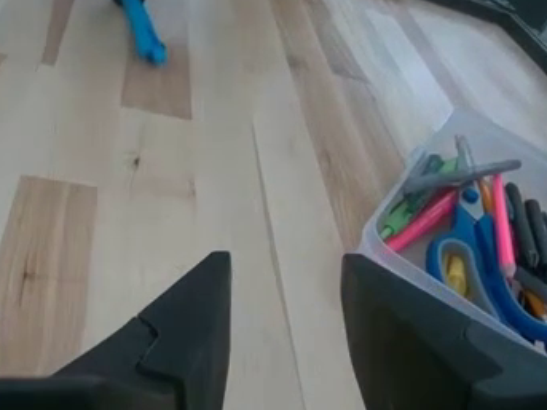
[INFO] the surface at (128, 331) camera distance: 7.0 cm
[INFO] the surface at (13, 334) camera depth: 19.4 cm
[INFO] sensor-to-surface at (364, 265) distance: 10.0 cm
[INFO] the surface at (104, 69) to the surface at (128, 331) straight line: 30.0 cm
